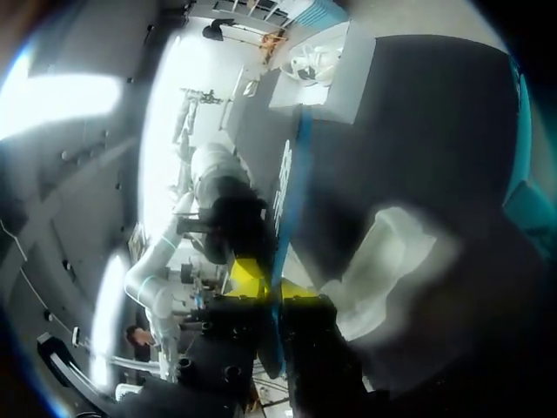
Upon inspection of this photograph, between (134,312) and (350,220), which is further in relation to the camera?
(134,312)

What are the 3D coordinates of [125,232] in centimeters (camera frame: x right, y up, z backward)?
(-398.4, -56.8, -378.3)

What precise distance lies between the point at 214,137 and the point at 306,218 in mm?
4230

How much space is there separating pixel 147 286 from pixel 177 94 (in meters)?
4.31

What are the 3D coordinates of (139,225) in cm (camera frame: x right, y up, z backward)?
(-372.9, -39.2, -416.1)

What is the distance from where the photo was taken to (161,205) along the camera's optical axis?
426.7cm

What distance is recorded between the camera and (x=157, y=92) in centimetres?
290.2

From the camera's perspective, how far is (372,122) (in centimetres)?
32.3

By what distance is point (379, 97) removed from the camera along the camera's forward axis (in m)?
0.30

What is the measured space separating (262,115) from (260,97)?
0.820 feet

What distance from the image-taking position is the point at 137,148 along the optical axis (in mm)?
3319

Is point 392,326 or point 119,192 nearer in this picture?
point 392,326

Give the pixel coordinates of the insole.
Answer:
(292,199)

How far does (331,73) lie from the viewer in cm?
39.1

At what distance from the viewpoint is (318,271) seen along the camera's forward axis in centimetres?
44.5

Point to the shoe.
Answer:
(392, 261)

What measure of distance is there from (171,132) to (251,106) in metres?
0.72

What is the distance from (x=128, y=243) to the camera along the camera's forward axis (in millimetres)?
3277

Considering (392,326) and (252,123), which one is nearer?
(392,326)
